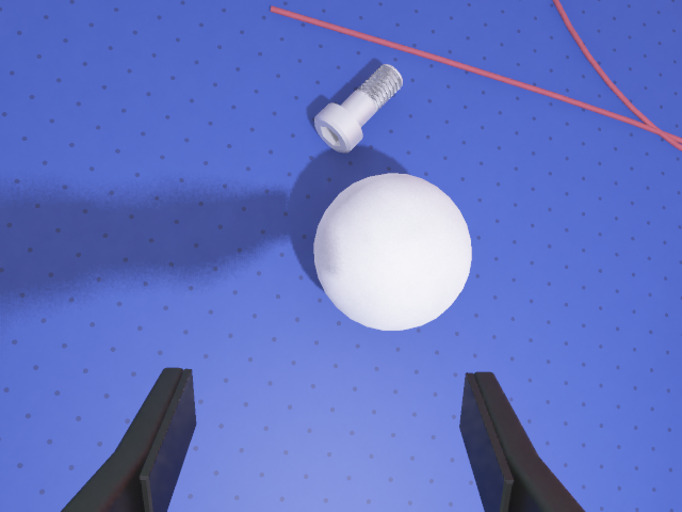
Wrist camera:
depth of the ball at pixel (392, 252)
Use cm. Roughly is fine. 24 centimetres or so.
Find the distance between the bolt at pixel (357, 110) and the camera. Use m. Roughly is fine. 0.31 metres from the camera.
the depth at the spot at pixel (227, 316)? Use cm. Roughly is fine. 30 centimetres or so.
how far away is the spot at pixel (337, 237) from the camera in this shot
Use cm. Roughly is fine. The depth is 26 centimetres.
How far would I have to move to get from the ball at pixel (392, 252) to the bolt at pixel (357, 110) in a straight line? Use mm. roughly 96 millimetres
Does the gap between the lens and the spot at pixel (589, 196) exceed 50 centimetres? No.
